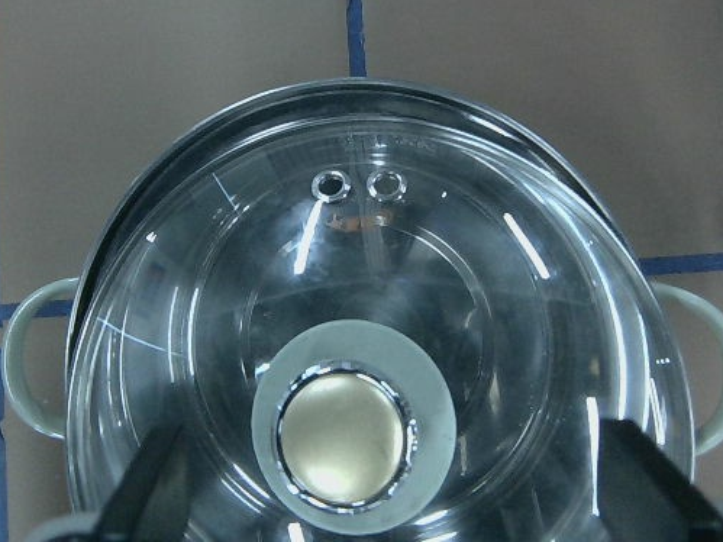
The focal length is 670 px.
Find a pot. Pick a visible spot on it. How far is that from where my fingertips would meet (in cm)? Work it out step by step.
Where the fingertips would meet: at (385, 437), depth ≈ 16.0 cm
Pot: at (335, 386), depth ≈ 20.7 cm
Ahead = object depth - fingertip depth = 20.7 - 16.0 = 4.7 cm
Right of the fingertips ≈ -1.2 cm
Down from the fingertips ≈ 0.1 cm
Total distance = sqrt(ahead^2 + right^2 + down^2) = sqrt(4.7^2 + (-1.2)^2 + 0.1^2) = 4.9 cm
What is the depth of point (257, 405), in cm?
23.3
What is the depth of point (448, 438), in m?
0.223
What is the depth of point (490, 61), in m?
0.408
